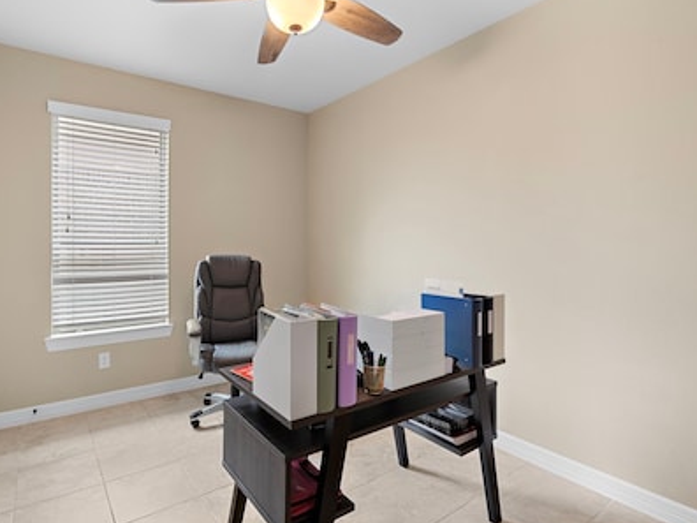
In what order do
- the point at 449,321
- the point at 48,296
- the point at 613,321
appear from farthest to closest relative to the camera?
1. the point at 48,296
2. the point at 613,321
3. the point at 449,321

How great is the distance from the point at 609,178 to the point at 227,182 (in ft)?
9.02

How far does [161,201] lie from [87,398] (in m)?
1.60

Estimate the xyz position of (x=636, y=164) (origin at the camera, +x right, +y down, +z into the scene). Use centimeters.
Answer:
(135, -48, 210)

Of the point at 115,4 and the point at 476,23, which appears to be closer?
the point at 115,4

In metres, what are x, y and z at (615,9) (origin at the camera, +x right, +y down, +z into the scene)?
(1.29, -1.26, 2.10)

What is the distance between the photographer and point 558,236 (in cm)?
237

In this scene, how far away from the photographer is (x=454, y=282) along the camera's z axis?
281cm

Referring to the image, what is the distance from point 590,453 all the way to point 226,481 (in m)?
1.92

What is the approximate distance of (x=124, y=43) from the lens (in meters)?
2.40

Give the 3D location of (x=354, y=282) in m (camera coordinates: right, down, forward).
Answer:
(0.01, 0.17, 3.61)

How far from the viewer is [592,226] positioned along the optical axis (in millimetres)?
2246

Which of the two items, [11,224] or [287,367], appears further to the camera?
[11,224]

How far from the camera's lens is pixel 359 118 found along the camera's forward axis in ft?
11.4

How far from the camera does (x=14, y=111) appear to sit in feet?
7.80

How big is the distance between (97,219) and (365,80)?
2413mm

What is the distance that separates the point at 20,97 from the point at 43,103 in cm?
13

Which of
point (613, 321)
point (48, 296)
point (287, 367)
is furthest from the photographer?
point (48, 296)

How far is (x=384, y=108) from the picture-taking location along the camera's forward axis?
325 cm

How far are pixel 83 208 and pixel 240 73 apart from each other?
1.59 metres

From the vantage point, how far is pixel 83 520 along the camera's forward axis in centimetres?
173

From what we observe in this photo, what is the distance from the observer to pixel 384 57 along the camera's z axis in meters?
2.87
